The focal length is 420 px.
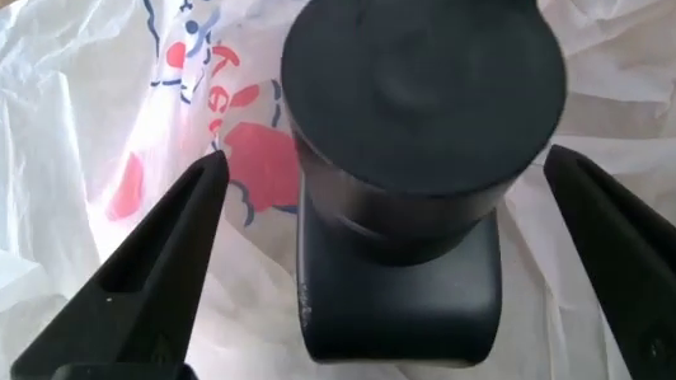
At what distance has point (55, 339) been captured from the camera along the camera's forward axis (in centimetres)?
6.7

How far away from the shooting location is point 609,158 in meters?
0.135

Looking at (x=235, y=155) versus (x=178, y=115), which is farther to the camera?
(x=235, y=155)

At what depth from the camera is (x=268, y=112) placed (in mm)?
185

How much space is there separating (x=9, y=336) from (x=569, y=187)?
0.184 m

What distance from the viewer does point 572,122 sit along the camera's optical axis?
140mm

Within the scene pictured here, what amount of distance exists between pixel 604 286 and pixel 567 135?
2.62 inches

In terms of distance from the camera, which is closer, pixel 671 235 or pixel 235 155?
pixel 671 235

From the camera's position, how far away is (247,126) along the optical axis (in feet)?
0.604

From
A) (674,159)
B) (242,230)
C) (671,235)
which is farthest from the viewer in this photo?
(242,230)

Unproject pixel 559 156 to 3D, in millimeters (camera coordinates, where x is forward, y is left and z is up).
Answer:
(110, -60, 9)

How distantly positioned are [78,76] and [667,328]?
16.8cm

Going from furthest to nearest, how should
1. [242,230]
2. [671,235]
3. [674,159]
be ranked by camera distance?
[242,230] > [674,159] > [671,235]

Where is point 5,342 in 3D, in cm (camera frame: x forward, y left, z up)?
(14.5, 11.3, -5.2)

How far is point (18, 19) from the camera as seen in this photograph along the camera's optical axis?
0.113 m

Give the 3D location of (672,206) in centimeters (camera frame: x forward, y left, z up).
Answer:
(13.0, -10.9, -0.5)

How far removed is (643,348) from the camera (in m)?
0.079

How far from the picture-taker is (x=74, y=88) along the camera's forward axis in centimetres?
13.4

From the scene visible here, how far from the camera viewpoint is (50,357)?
0.064 m

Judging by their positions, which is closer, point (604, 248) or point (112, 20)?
point (604, 248)

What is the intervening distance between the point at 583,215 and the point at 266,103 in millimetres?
134

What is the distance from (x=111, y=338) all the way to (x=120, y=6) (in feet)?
0.377
